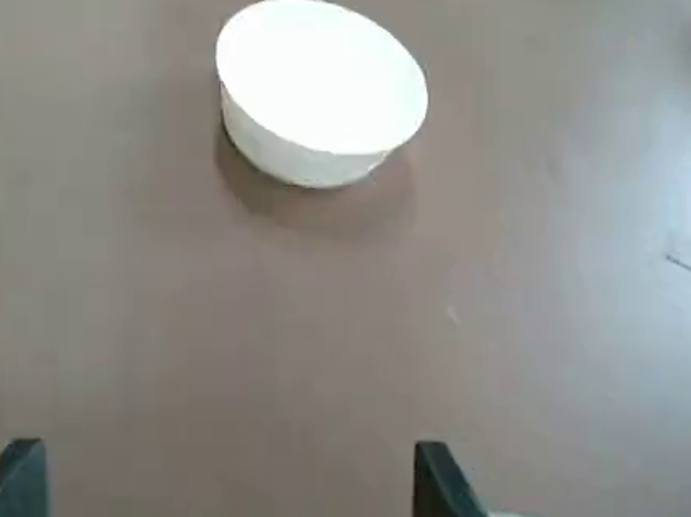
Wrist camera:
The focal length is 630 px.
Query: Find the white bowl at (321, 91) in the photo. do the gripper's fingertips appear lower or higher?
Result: lower
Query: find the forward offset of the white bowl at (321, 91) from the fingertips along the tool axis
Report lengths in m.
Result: approximately 0.22 m
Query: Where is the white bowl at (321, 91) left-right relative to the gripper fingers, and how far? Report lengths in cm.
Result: 4 cm to the right
